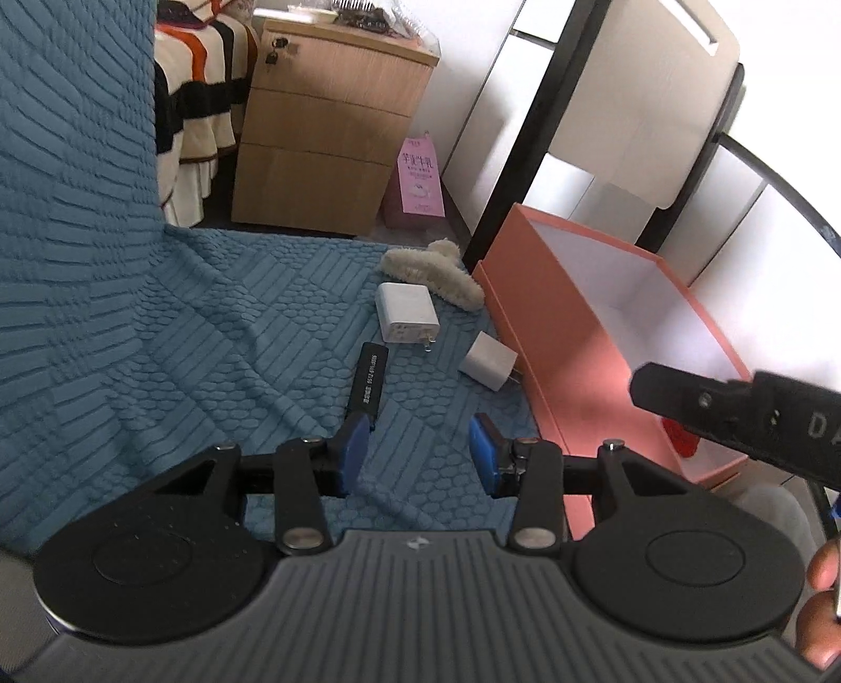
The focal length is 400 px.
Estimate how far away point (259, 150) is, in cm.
85.3
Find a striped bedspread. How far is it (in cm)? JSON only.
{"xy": [200, 95], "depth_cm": 52.0}
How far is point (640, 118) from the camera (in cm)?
40.0
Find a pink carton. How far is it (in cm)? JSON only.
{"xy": [418, 182], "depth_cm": 126.1}
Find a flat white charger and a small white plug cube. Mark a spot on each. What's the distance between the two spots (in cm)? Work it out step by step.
Flat white charger: pixel (406, 313), depth: about 36.7 cm
Small white plug cube: pixel (489, 360), depth: about 36.1 cm
Difference across the image: about 8.8 cm
Depth difference = 36.7 - 36.1 = 0.6 cm
Distance = sqrt(difference across the image^2 + depth difference^2) = sqrt(8.8^2 + 0.6^2) = 8.8 cm
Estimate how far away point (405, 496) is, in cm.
27.2
